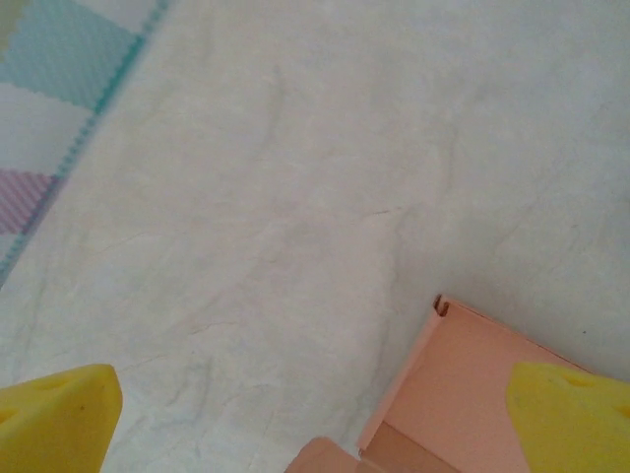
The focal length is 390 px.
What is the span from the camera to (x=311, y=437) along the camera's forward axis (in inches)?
11.49

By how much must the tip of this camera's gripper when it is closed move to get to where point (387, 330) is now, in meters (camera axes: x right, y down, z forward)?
(0.053, 0.029, 0.174)

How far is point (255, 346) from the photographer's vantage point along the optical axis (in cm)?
30.8

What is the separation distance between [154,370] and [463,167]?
1.019ft

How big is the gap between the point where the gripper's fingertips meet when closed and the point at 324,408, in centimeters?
21.5

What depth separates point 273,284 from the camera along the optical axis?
0.300 m

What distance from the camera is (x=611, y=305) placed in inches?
8.50

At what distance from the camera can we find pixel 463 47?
242 millimetres

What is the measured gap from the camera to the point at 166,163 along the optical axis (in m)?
0.338

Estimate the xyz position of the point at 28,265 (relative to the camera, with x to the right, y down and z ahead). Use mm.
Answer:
(-308, 30, 419)

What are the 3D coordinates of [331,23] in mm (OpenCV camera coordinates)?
(16, -154, 275)

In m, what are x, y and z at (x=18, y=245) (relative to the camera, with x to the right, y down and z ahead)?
(-0.330, 0.009, 0.434)

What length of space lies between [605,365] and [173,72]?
0.376m

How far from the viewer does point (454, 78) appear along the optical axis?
245 millimetres

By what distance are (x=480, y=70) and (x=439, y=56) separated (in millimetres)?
28

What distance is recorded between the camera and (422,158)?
254 mm

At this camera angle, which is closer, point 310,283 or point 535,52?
point 535,52

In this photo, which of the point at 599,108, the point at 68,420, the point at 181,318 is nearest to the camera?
the point at 68,420

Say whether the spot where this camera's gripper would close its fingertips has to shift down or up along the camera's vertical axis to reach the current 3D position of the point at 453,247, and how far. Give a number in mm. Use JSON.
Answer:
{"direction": "up", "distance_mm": 29}

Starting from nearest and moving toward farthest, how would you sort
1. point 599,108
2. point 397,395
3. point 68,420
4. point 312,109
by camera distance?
point 68,420, point 599,108, point 397,395, point 312,109

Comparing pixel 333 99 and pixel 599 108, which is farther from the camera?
pixel 333 99

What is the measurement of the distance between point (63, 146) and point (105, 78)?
8.6cm

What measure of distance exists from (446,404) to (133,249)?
0.291 m

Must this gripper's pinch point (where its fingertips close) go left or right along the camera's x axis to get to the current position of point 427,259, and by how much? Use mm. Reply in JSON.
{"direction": "right", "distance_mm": 77}

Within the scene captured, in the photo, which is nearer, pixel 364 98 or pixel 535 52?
pixel 535 52

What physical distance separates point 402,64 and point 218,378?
0.280m

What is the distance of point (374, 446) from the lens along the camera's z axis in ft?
0.802
